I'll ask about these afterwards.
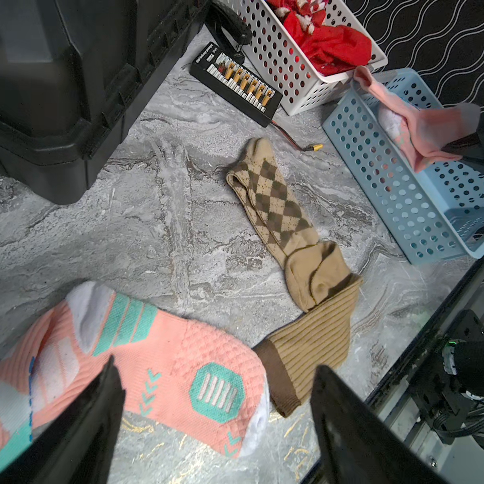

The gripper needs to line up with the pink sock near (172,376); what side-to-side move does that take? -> 4.1 cm to the left
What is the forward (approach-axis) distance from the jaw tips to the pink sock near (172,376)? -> about 9.6 cm
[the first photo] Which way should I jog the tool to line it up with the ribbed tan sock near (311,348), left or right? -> right
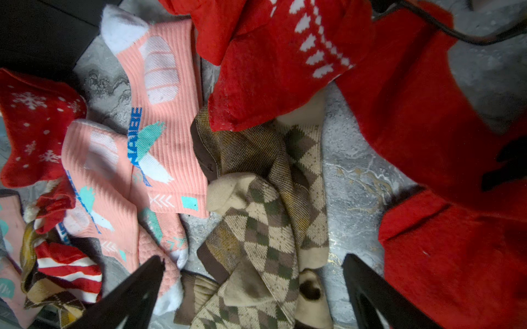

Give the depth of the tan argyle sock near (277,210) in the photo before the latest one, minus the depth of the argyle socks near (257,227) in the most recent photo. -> 19.0 cm
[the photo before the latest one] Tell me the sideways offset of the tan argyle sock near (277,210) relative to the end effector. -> 7.8 cm to the right
